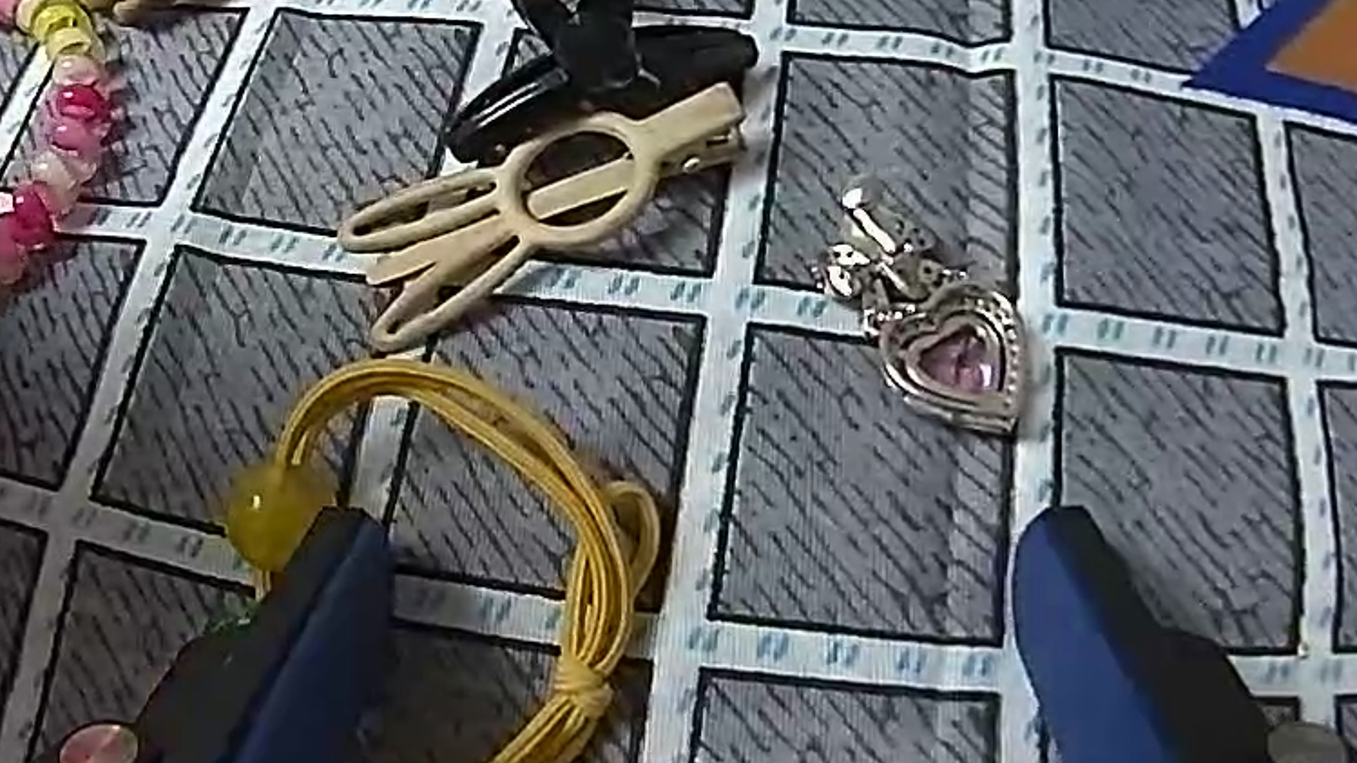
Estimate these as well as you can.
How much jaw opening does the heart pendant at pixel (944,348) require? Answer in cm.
Best guess: 1.8 centimeters.
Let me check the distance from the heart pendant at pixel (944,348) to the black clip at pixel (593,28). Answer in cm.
About 6.1 centimeters, straight-line.
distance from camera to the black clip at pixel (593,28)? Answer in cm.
It's roughly 14.3 centimeters from the lens.
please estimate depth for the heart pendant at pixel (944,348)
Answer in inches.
Roughly 5.3 inches.
